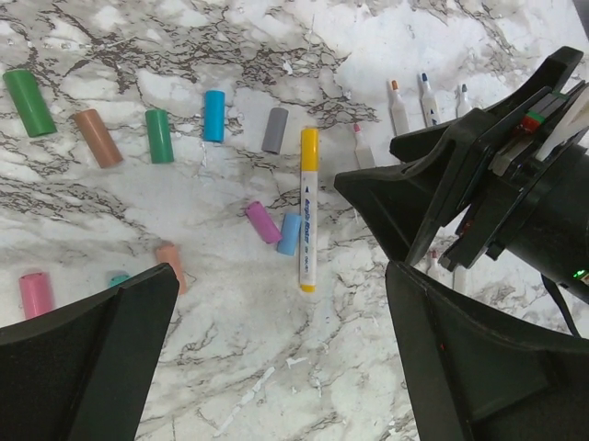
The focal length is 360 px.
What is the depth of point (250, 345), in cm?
26.8
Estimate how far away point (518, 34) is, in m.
0.382
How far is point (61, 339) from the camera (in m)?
0.076
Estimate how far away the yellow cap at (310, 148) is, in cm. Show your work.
Actual size ~ 3.0 cm
Opposite edges: (310, 129), (310, 170)
Apparent size = 170 - 129 = 41 px
Distance from the camera = focal length * actual size / apparent size = 360 * 3.0 / 41 = 26.3 cm
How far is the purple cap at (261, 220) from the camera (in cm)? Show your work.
Actual size ~ 3.2 cm
Opposite edges: (250, 203), (275, 242)
Apparent size = sqrt((275 - 250)**2 + (242 - 203)**2) = 46 px
Distance from the camera = focal length * actual size / apparent size = 360 * 3.2 / 46 = 25.0 cm
